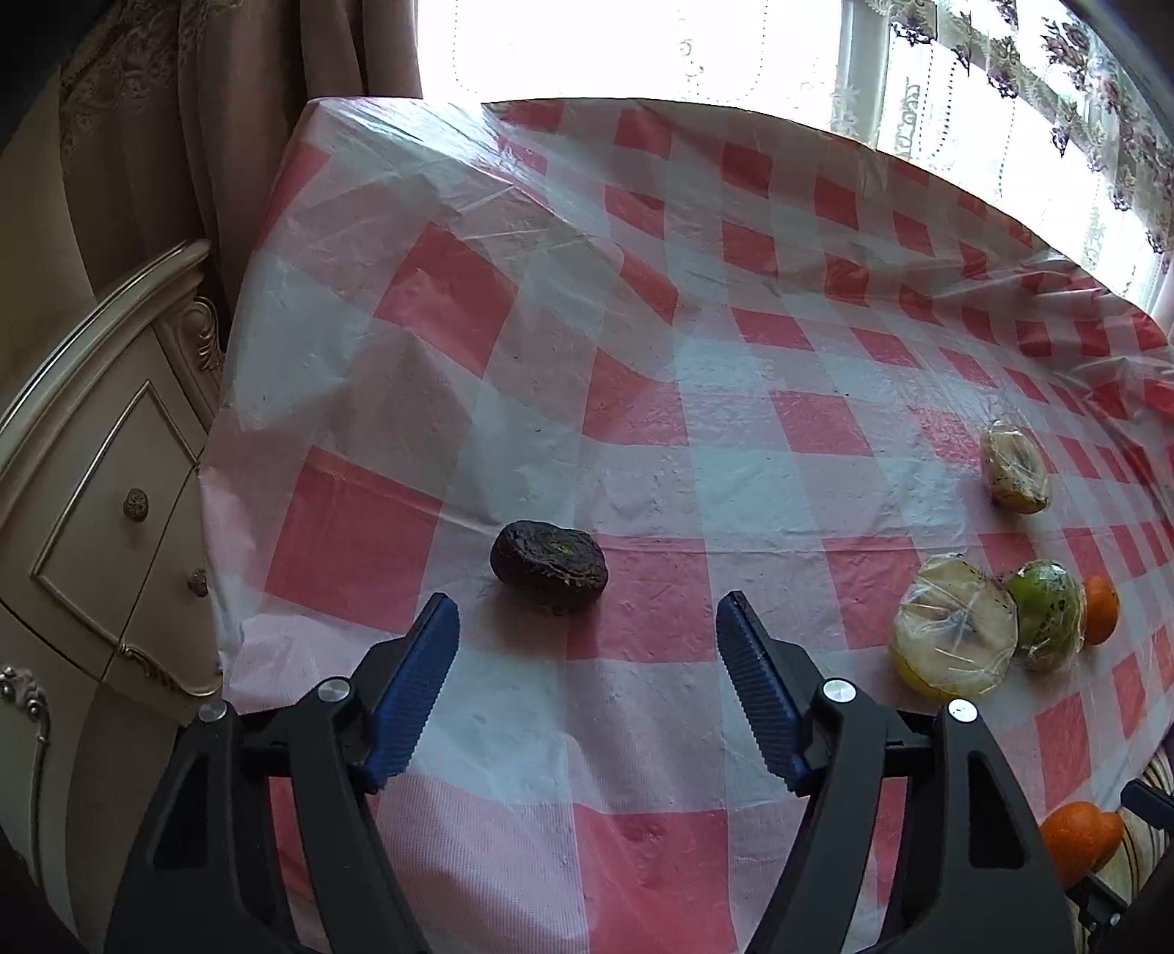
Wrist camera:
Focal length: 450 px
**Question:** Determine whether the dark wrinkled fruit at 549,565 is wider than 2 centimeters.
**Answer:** Yes.

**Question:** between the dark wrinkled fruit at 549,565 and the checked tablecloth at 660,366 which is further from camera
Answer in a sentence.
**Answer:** Looking at the dark wrinkled fruit at 549,565 and the checked tablecloth at 660,366, the one further back is the checked tablecloth.

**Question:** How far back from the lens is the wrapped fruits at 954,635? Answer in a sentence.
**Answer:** The z-distance from the camera to the wrapped fruits at 954,635 is 12.3 centimeters.

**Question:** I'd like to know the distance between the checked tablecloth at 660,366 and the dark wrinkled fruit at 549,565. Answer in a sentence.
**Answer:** The checked tablecloth at 660,366 and the dark wrinkled fruit at 549,565 sit about 16.6 centimeters from each other.

